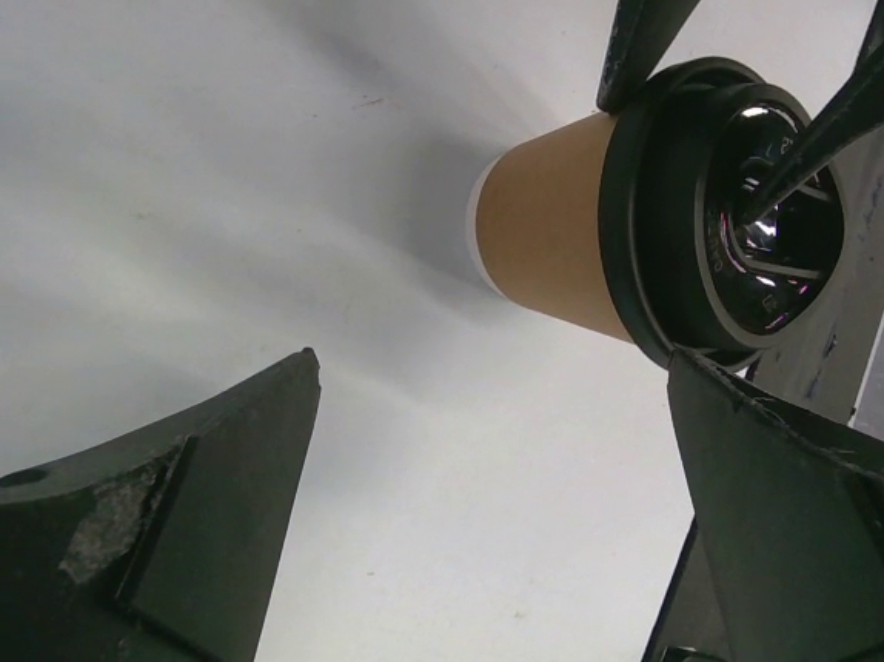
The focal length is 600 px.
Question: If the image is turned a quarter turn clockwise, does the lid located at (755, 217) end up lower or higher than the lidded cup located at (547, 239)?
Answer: Lower.

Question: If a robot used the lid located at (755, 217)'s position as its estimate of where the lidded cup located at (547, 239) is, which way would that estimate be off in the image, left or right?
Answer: Right.

